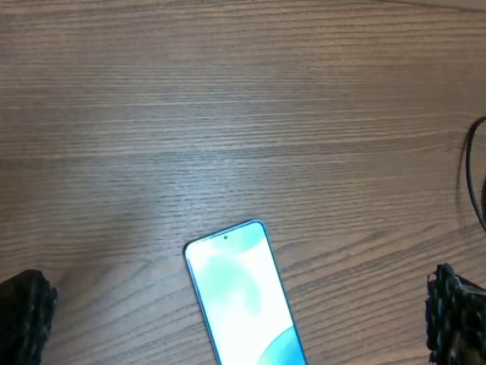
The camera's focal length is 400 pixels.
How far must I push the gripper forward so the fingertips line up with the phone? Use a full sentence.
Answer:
For the fingertips to be even with the phone, the arm must advance 185 mm.
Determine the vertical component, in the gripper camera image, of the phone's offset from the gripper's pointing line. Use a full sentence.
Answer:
The up/down move of the end effector in its own frame that lines it up with the phone is 193 mm down.
